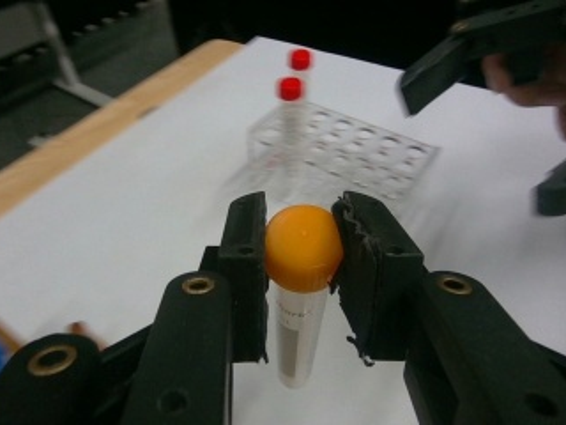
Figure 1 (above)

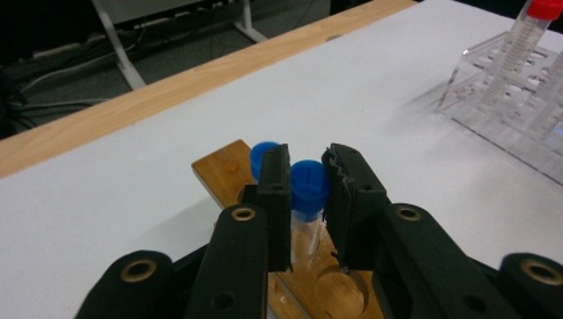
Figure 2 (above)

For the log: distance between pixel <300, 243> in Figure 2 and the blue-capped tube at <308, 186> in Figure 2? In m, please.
0.027 metres.
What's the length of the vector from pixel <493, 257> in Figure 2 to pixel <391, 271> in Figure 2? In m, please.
0.203 metres.
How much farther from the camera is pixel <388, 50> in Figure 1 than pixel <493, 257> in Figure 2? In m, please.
0.778 metres.
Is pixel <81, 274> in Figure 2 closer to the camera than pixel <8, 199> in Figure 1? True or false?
True.
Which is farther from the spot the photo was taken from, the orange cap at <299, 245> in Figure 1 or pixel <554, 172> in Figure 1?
Pixel <554, 172> in Figure 1.
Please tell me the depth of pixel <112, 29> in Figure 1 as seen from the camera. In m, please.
2.193 metres.
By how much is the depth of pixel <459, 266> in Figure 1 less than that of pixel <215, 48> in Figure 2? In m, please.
1.339 metres.
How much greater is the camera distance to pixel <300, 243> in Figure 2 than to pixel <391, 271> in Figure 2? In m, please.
0.036 metres.
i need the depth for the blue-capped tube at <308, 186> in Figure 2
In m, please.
0.090 metres.
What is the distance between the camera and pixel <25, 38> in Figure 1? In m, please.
1.520 metres.
